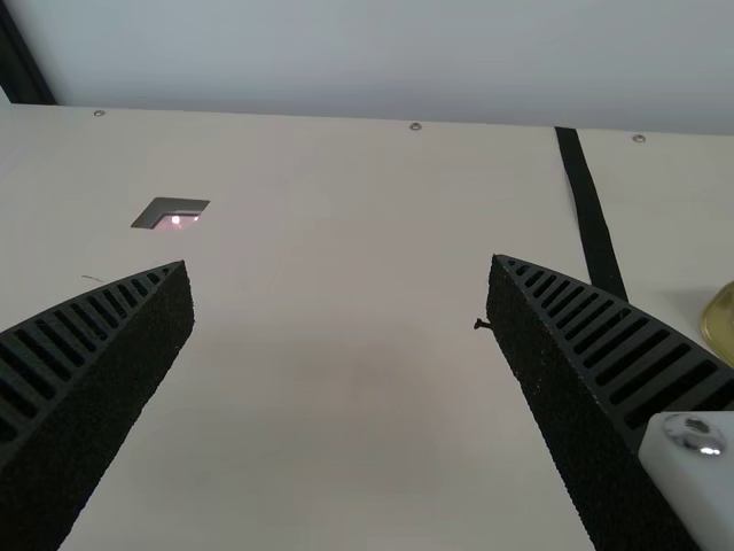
I'd like the distance from the camera to the point at (592, 348).
Options: 8.2 cm | 4.0 cm | 1.0 cm | 2.0 cm
8.2 cm

What depth would a depth sensor at the camera report for the point at (569, 380)?
Options: 8.1 cm | 15.6 cm | 4.2 cm | 29.8 cm
8.1 cm

The point at (537, 300) vs the point at (166, 232): is the first one farther from the camera?
Options: Yes | No
No

Please tell me the depth of the point at (415, 474) as seen from the camera.
Options: 17.5 cm | 25.6 cm
25.6 cm

Depth reading at the point at (315, 381)?
Options: 14.5 cm | 63.0 cm | 30.2 cm
30.2 cm

Say the depth of the point at (587, 449).
Options: 7.5 cm | 5.0 cm | 11.2 cm | 3.4 cm
7.5 cm

Between the point at (569, 380) and the point at (315, 381), what's the distance?
Options: 23.8 cm | 40.0 cm
23.8 cm

